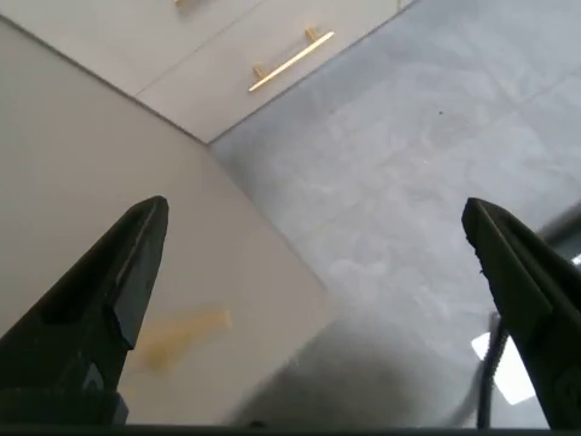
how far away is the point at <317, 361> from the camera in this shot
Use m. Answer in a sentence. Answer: The camera sees the point at <317, 361> at a depth of 0.740 m.
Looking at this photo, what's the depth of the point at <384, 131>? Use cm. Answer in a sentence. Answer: Measured from the camera, the point at <384, 131> is 76.3 cm away.
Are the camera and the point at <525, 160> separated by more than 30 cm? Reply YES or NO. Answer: YES
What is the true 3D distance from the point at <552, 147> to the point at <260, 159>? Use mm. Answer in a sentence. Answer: Measured in 3D, the distance from the point at <552, 147> to the point at <260, 159> is 533 mm.
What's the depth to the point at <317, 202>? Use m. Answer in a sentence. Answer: The camera is separated from the point at <317, 202> by 0.776 m.
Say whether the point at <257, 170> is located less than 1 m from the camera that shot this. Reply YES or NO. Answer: YES
